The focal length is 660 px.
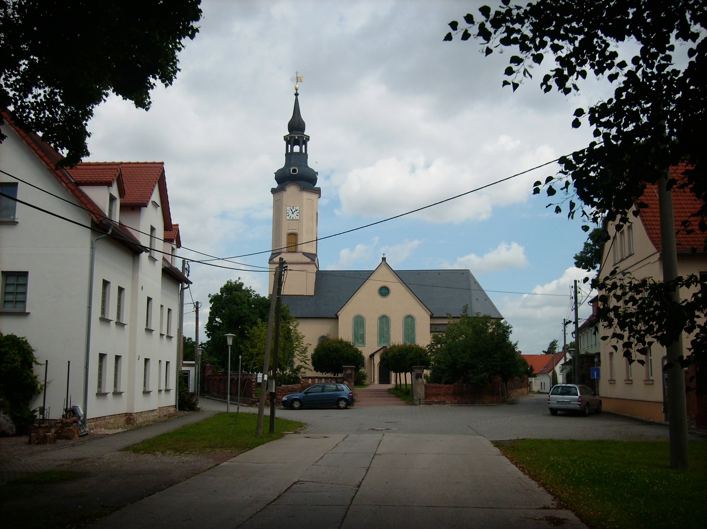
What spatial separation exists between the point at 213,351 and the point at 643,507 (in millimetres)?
54348

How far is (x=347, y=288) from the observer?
232 feet

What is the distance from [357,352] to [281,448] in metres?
41.2

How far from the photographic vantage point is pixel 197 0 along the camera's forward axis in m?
9.41

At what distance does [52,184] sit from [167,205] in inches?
325

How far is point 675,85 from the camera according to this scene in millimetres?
6711

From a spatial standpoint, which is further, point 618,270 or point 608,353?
point 608,353

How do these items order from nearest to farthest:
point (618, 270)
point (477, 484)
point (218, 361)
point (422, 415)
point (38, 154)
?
point (477, 484), point (618, 270), point (38, 154), point (422, 415), point (218, 361)

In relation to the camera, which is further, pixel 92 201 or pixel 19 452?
pixel 92 201

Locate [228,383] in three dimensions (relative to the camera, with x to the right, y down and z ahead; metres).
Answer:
(-5.56, 5.30, 29.45)

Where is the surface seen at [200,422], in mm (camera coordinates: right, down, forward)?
(-5556, 5763, 24094)

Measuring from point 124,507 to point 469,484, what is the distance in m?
5.27

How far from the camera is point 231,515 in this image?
8008 mm

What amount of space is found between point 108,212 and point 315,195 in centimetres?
4686

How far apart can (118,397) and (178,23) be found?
15334 mm

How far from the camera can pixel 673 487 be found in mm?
9648

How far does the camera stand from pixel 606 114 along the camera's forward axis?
6.98 meters

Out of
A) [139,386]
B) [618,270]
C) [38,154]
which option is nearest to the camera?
[618,270]

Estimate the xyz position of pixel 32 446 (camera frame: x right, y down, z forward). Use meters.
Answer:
(-7.53, 4.28, 15.54)

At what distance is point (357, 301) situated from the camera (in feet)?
212

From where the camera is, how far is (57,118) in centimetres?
1023

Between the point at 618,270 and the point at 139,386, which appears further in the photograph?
the point at 139,386

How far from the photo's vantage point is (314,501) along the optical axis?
8.98 m
